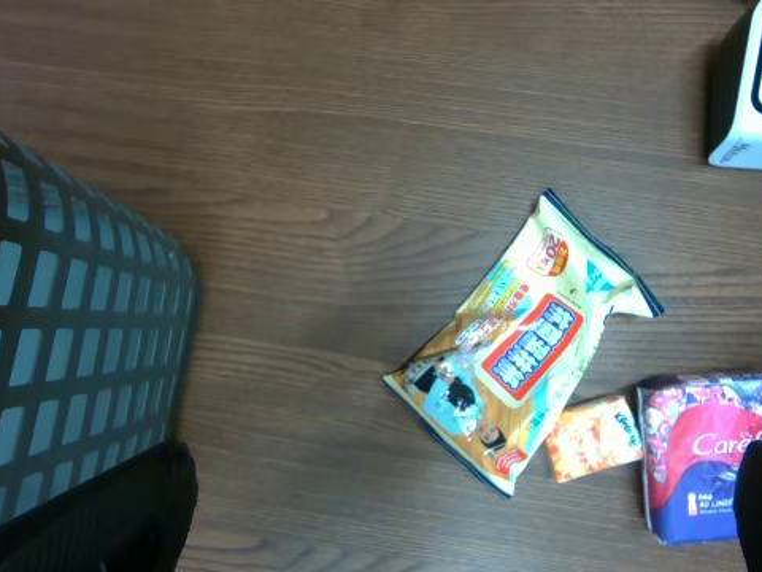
the yellow bag seen at (488, 382) forward separation from the jaw tips along the gripper's axis: 0.26 metres
the yellow bag seen at (488, 382) left-right relation to gripper: right
